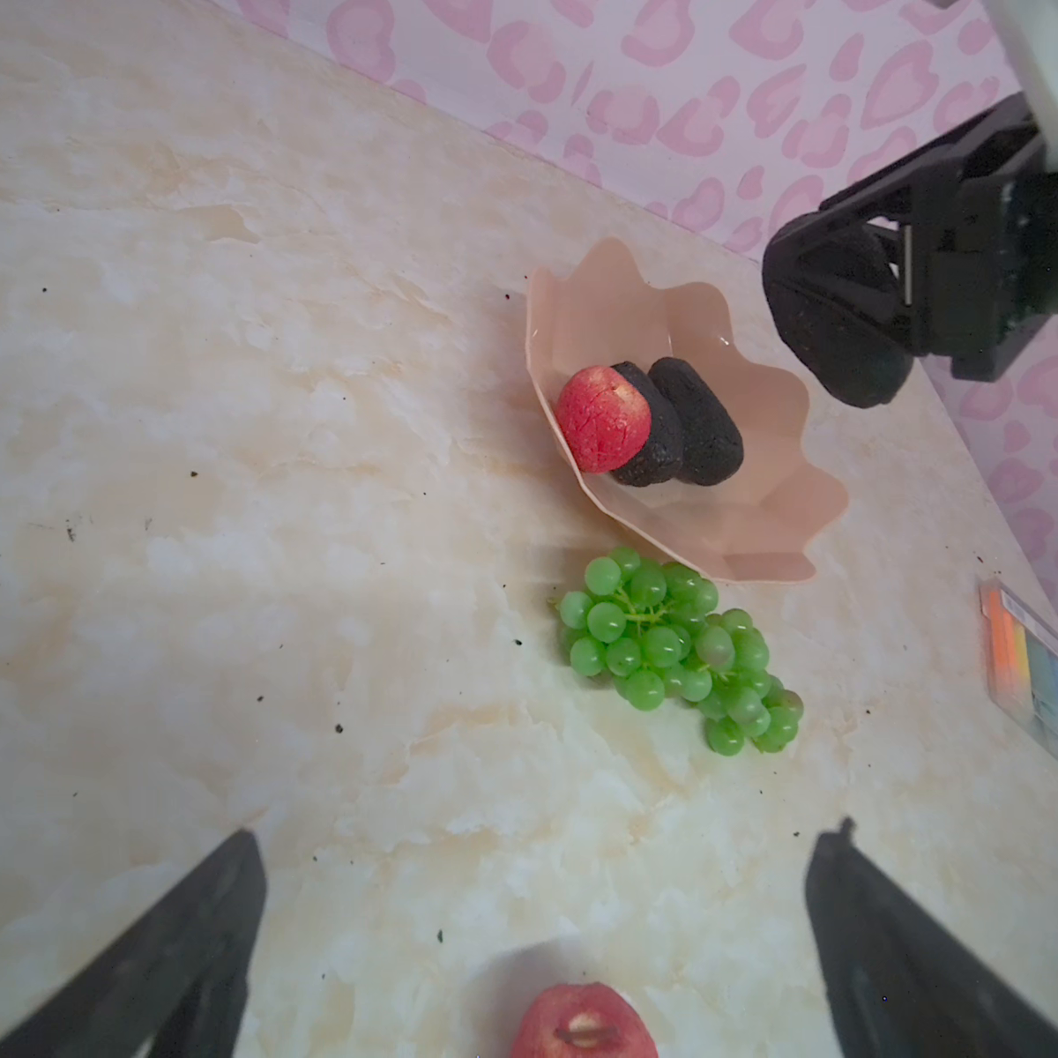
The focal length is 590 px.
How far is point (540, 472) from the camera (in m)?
0.38
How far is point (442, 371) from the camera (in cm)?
37.7
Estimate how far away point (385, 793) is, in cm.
25.0
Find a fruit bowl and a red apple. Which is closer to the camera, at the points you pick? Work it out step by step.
Fruit bowl: at (737, 526), depth ≈ 40.9 cm
Red apple: at (578, 1023), depth ≈ 21.2 cm
Depths: 21.2 < 40.9
Answer: red apple
